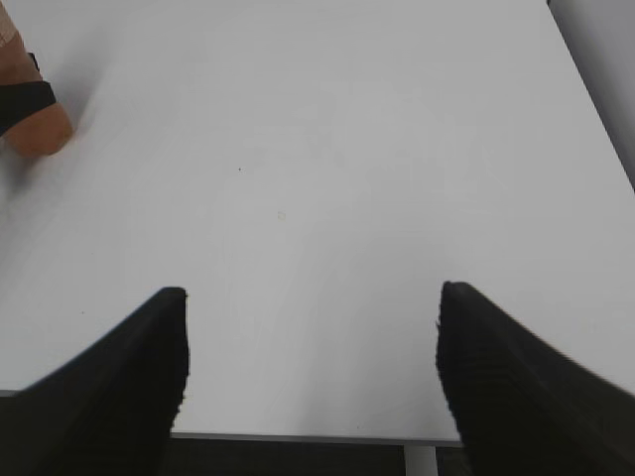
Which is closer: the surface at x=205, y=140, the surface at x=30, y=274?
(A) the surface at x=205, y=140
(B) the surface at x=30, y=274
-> (B) the surface at x=30, y=274
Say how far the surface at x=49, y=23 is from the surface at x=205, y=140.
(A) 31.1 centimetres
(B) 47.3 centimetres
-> (A) 31.1 centimetres
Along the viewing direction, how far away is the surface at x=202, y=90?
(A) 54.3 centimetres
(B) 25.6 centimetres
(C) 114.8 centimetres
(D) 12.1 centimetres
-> (A) 54.3 centimetres
